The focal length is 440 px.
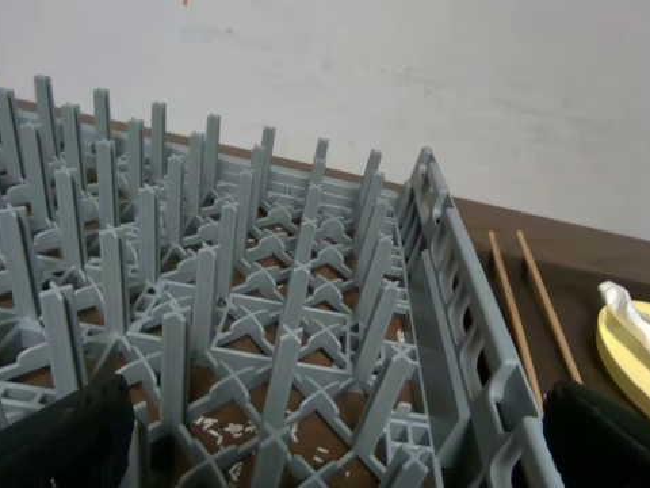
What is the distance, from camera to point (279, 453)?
15.9 centimetres

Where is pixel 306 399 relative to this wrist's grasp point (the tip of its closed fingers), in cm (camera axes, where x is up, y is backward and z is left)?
(-5.7, -16.4, 1.3)

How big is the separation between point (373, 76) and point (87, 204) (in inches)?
13.99

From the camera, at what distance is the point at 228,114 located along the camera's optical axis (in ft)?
1.903

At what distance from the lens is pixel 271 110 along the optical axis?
573 millimetres

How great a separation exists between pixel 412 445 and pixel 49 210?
328 millimetres

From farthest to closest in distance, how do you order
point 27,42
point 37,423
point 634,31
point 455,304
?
point 27,42, point 634,31, point 455,304, point 37,423

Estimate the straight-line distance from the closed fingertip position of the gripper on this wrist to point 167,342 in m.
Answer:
0.133

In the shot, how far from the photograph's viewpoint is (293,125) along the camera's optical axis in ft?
1.909

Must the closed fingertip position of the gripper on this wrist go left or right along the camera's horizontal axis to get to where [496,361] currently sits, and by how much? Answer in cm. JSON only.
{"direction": "right", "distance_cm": 8.3}

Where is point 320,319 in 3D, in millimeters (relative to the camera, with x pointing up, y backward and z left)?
(-58, -338, 3)

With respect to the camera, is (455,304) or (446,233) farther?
(446,233)

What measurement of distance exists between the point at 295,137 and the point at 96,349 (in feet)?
1.283

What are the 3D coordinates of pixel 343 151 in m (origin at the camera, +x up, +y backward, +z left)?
(0.125, -0.594, -0.025)

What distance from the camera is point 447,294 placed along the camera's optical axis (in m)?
0.299

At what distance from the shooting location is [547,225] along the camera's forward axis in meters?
0.605

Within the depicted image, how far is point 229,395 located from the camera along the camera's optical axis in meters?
0.267

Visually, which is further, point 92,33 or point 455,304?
point 92,33

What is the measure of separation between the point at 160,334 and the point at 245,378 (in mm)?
74

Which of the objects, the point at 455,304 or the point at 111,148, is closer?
the point at 455,304

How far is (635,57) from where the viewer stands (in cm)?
51.5

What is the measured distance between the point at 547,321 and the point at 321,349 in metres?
0.228

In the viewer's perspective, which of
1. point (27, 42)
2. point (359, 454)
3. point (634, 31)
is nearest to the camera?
point (359, 454)

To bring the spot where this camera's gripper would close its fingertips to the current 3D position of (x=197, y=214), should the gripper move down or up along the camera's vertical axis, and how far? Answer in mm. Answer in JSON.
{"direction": "up", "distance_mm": 61}

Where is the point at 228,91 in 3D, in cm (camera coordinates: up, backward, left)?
(19.4, -56.5, 12.3)

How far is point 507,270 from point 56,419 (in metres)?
0.456

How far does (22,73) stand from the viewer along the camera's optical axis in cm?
57.1
